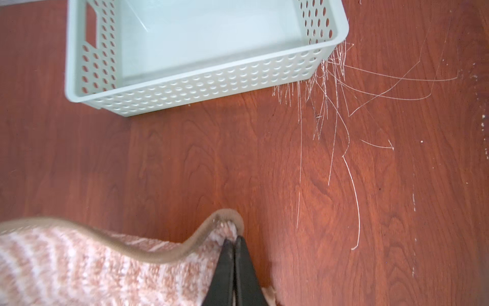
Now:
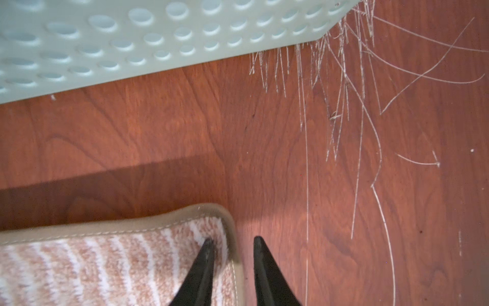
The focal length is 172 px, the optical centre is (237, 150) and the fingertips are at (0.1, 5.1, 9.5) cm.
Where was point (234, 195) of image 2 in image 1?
[260, 152]
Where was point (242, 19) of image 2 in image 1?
[266, 74]
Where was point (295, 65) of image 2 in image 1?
[297, 91]
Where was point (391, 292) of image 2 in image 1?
[356, 223]
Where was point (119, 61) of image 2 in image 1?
[218, 90]
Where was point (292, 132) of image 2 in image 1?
[293, 124]
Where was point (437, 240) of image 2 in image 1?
[394, 197]
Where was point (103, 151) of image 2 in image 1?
[205, 127]
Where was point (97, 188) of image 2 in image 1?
[201, 143]
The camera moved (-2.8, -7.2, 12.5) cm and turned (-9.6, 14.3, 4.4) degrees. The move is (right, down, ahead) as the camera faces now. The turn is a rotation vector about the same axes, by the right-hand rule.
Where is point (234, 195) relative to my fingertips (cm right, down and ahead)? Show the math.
In image 1: (260, 152)
Lens distortion: small
Corrected for the turn = (260, 152) rotated by (9.6, -14.3, -4.4) degrees = (216, 123)
Disparity in y = 123 - 195 = -72 px
Pixels from centre = 123 - 150 = -27 px
Depth = (focal length * move down - pixels from centre * move ahead) / disparity = (172 * (-7.2) - (-27) * 12.5) / (-72) = (-1238.4 - (-337.5)) / (-72) = -900.9 / (-72) = 12.5 cm
Right of the camera: about -0.3 cm
Down from the camera: about 3.0 cm
From the fingertips = (right, down, depth) - fingertips = (-0.3, 3.0, 12.5) - (0.1, 5.1, 9.5) = (-0.4, -2.1, 3.0) cm
Between the fingers? no
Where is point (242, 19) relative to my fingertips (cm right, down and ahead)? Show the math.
In image 1: (266, 74)
Lens distortion: small
Corrected for the turn = (266, 74) rotated by (9.6, -14.3, -4.4) degrees = (216, 37)
Disparity in x = 216 - 242 = -26 px
Pixels from centre = 216 - 237 = -21 px
Depth = (focal length * move right - pixels from centre * move ahead) / disparity = (172 * (-2.8) - (-21) * 12.5) / (-26) = (-481.6 - (-262.5)) / (-26) = -219.1 / (-26) = 8.4 cm
Right of the camera: about 0.2 cm
Down from the camera: about -6.0 cm
From the fingertips = (right, down, depth) - fingertips = (0.2, -6.0, 8.4) - (0.1, 5.1, 9.5) = (0.1, -11.1, -1.1) cm
Between the fingers? no
